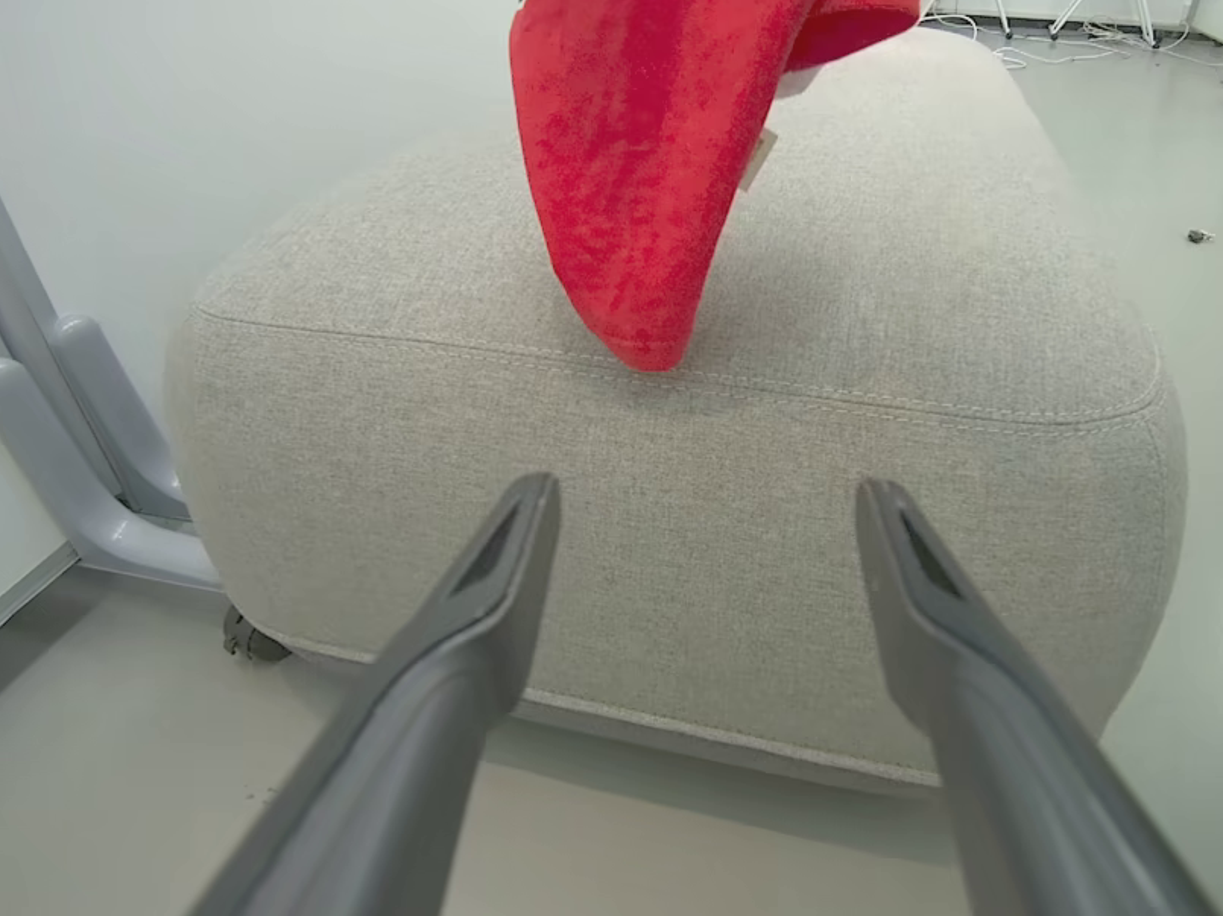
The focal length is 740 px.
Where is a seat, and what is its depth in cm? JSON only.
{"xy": [682, 544], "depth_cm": 34.4}
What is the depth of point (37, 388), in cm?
54.9
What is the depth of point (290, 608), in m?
0.451
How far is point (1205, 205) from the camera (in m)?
1.430
